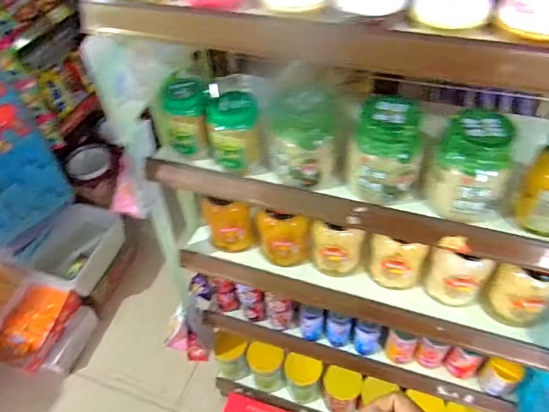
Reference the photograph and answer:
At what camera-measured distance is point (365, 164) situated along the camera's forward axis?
608 mm

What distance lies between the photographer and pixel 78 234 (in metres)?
1.640

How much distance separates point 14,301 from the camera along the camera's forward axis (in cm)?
151.3

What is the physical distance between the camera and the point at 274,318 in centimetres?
107.2

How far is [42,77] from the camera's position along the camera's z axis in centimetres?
147.6

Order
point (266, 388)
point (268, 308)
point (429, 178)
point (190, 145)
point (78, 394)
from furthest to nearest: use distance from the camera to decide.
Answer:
point (78, 394)
point (266, 388)
point (268, 308)
point (190, 145)
point (429, 178)

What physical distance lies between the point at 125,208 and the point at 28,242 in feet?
3.123

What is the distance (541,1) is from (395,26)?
0.136 metres

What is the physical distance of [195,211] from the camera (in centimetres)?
98.5

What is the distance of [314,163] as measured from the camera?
2.108ft

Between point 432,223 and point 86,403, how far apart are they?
4.300 ft

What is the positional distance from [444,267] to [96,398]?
123.3 centimetres

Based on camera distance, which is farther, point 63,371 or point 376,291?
point 63,371

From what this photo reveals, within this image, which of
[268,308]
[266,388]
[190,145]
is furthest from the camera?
[266,388]

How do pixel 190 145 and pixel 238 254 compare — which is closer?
pixel 190 145

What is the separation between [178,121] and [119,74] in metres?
0.114

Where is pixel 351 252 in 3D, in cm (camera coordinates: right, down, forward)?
(14.6, 8.9, 83.3)

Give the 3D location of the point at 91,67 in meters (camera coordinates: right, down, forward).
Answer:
(-0.230, -0.173, 0.556)

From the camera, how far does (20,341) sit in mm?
1484

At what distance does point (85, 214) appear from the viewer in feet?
5.377

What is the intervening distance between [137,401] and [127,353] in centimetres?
16.9

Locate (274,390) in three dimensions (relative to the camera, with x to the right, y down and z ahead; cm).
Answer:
(0.2, 52.6, 126.0)

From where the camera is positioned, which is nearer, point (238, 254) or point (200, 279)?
point (238, 254)
